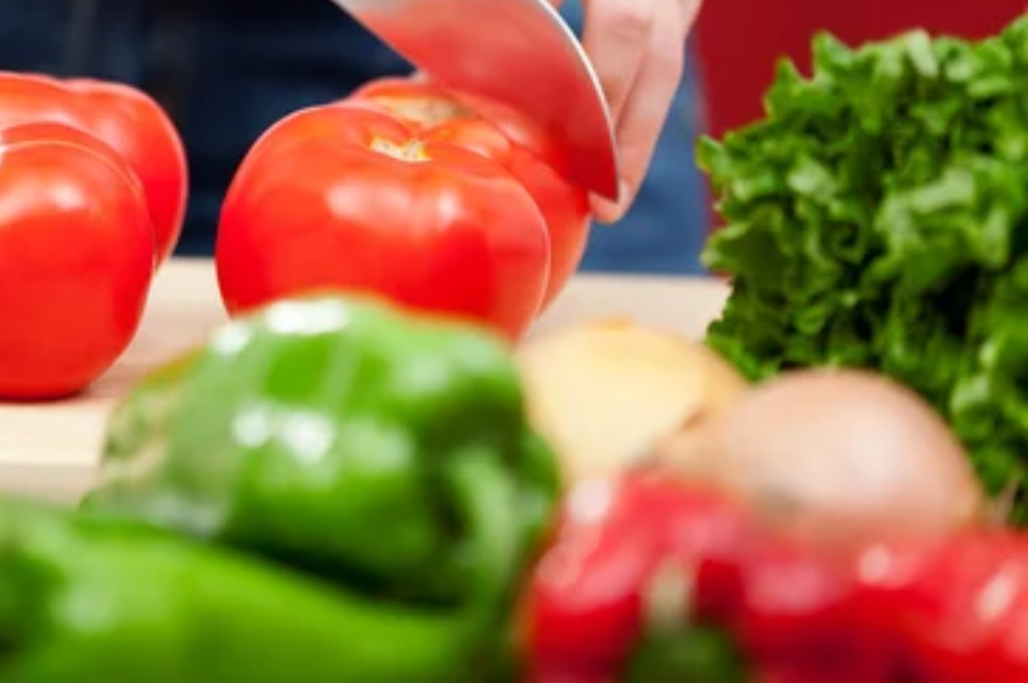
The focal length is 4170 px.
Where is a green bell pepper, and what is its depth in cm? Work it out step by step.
Position in the image: (343, 455)
Opposite edges: (117, 416), (557, 489)
Size in pixels = √((557 − 117)² + (489 − 416)²) = 446 px
True size ≈ 8.3 cm
Distance from the camera = focal length × true size / size in pixels = 4170 × 8.3 / 446 = 77.6 cm
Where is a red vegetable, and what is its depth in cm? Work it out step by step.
Position in the image: (379, 221)
Opposite edges: (227, 196), (549, 249)
Size in pixels = √((549 − 227)² + (249 − 196)²) = 326 px
True size ≈ 8.6 cm
Distance from the camera = focal length × true size / size in pixels = 4170 × 8.6 / 326 = 110.0 cm
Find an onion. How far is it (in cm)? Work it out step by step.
Position in the image: (834, 458)
Opposite edges: (670, 438), (978, 484)
Size in pixels = √((978 − 670)² + (484 − 438)²) = 311 px
True size ≈ 6.1 cm
Distance from the camera = focal length × true size / size in pixels = 4170 × 6.1 / 311 = 81.8 cm
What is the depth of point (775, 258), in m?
1.015
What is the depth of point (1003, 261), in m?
0.936
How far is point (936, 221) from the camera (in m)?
0.951
